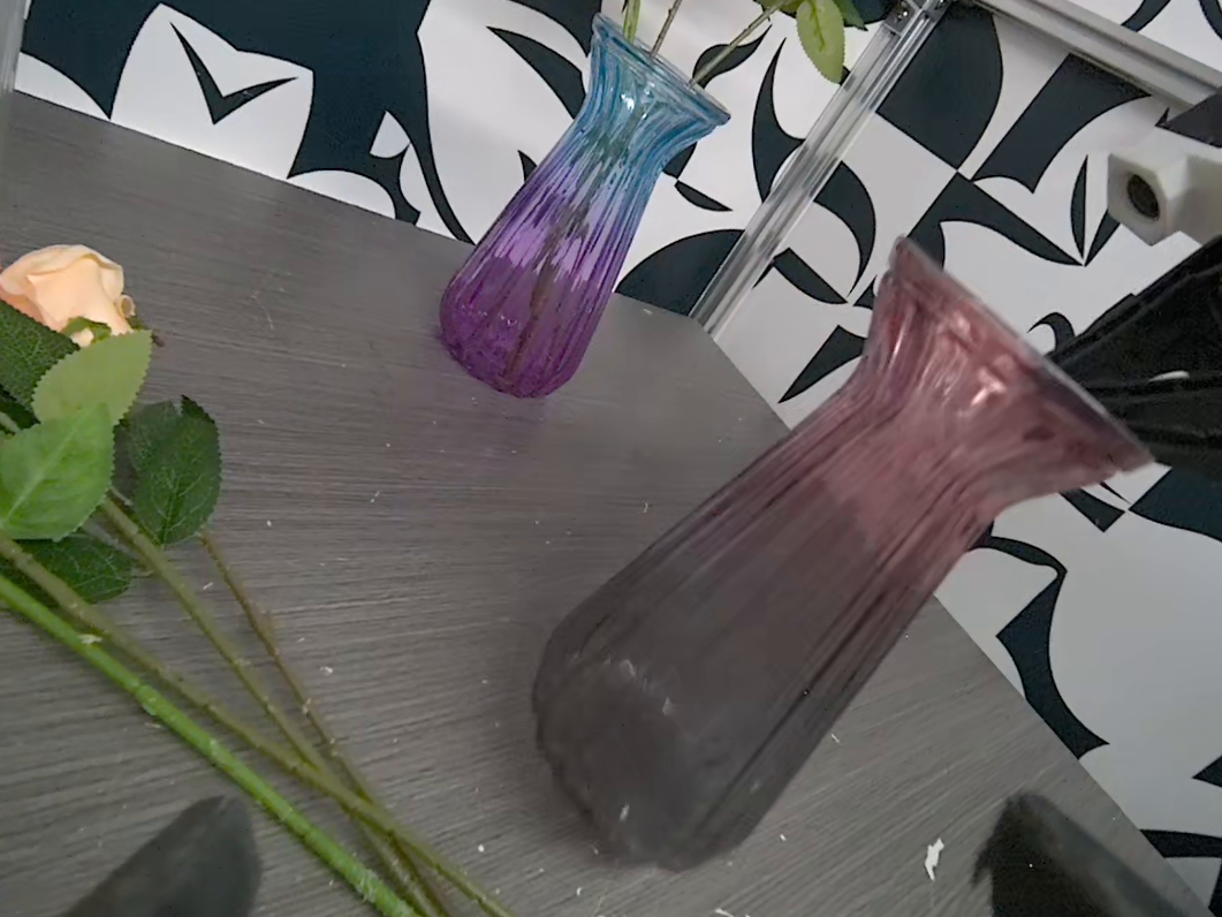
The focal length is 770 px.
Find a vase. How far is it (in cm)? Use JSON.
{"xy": [532, 287], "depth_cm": 50.6}
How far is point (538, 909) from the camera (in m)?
0.273
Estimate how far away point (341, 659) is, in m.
0.304
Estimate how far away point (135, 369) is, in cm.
29.5
